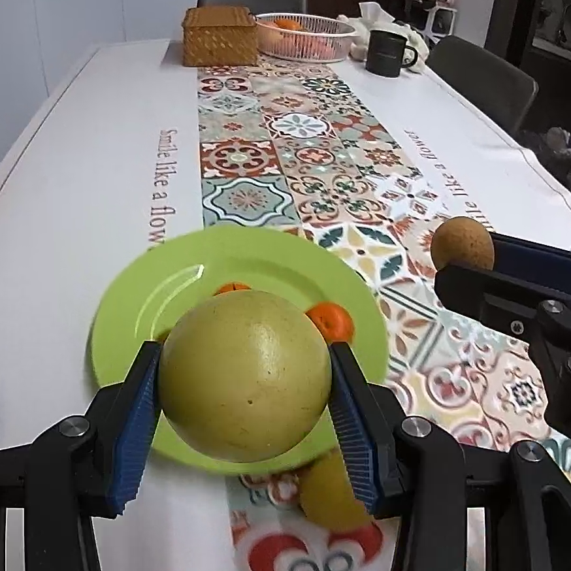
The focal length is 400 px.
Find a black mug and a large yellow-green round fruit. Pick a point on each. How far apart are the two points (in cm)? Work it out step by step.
Black mug: at (387, 51), depth: about 78.0 cm
Large yellow-green round fruit: at (245, 377), depth: about 9.1 cm
Offset in the image plane: about 56.9 cm
Depth offset = 78.0 - 9.1 = 68.9 cm
Straight-line distance = sqrt(offset in the image plane^2 + depth offset^2) = sqrt(56.9^2 + 68.9^2) = 89.4 cm
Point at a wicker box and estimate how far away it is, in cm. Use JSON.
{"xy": [220, 37], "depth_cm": 75.7}
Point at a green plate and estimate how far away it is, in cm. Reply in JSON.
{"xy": [170, 288], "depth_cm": 33.1}
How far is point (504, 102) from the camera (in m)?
0.69
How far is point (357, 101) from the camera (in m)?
0.68
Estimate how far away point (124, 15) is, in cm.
158.5
